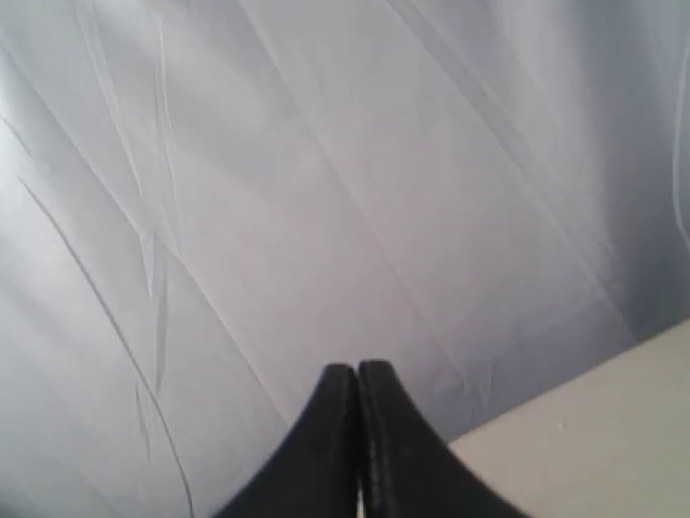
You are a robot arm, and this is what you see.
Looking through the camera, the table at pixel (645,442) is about 52.5 cm away.
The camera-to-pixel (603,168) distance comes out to 75.6 cm.
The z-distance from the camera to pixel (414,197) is 77.3 cm.
